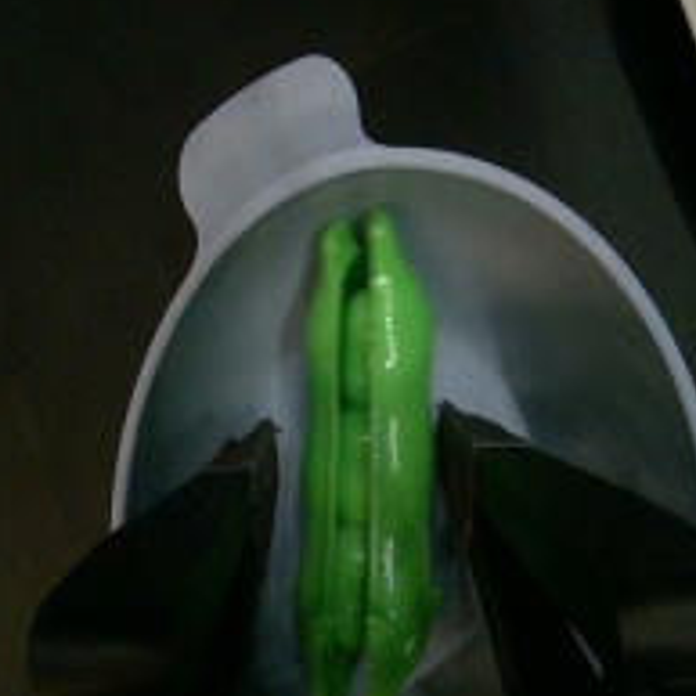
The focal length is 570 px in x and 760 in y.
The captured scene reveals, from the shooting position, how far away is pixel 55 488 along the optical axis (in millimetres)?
162

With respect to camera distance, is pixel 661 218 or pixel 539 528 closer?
pixel 539 528

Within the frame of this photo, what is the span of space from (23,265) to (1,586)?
0.072 meters

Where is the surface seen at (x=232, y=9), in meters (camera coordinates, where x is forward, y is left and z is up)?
(0.169, 0.034, 0.075)

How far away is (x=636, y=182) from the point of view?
155 millimetres

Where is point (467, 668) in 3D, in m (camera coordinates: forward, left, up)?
(0.145, -0.031, -0.062)

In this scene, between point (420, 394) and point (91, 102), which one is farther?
point (91, 102)

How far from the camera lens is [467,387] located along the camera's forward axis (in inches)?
5.85

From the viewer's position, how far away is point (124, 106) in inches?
6.67

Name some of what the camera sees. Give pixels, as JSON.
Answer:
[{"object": "peas", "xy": [369, 456]}, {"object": "small white bowl", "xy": [210, 189]}]

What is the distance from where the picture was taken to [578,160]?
0.515 ft

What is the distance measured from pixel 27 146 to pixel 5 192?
0.042 ft

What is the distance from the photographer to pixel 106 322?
0.540 ft

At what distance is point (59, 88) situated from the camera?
17.2 centimetres

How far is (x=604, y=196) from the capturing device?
15.6cm

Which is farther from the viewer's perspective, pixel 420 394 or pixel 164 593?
pixel 420 394

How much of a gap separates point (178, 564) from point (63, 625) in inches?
0.65

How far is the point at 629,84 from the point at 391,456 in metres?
0.104
